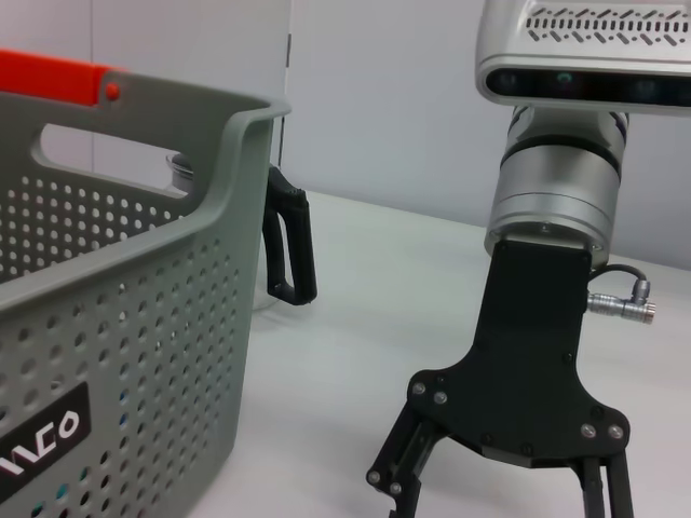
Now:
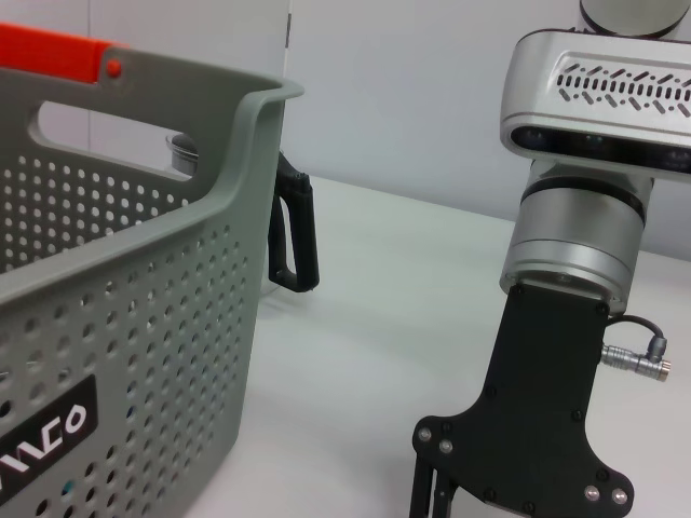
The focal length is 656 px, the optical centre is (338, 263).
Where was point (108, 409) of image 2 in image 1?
[100, 416]
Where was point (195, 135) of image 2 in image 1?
[188, 153]
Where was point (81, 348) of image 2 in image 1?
[73, 356]
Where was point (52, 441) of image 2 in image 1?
[46, 446]
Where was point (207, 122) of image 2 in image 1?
[201, 141]
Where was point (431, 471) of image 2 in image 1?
moved
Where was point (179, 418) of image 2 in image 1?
[173, 425]
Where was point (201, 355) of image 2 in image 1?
[194, 365]
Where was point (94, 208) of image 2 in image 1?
[94, 226]
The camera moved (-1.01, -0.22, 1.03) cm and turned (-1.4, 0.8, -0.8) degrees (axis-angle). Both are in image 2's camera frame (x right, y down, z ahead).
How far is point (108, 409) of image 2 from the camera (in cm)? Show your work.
In image 1: (100, 416)
Lens distortion: small
With the camera's turn undone = (100, 416) rotated by (1.4, -0.8, 0.8) degrees = (89, 397)
Disparity in x = 89 - 108 = -19 px
Pixels from centre = 89 - 338 = -249 px
Depth = (focal length · move right - pixels from centre · move ahead) / disparity = (656 · (-1.01) - (-249) · 1.03) / (-19) = (-662.56 - (-256.47)) / (-19) = -406.09 / (-19) = 21.4 cm
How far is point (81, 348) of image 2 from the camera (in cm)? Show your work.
In image 1: (73, 356)
Lens distortion: small
With the camera's turn undone = (73, 356) rotated by (1.4, -0.8, 0.8) degrees = (62, 336)
Disparity in x = 62 - 81 = -19 px
Pixels from centre = 62 - 338 = -276 px
Depth = (focal length · move right - pixels from centre · move ahead) / disparity = (656 · (-1.01) - (-276) · 1.03) / (-19) = (-662.56 - (-284.28)) / (-19) = -378.28 / (-19) = 19.9 cm
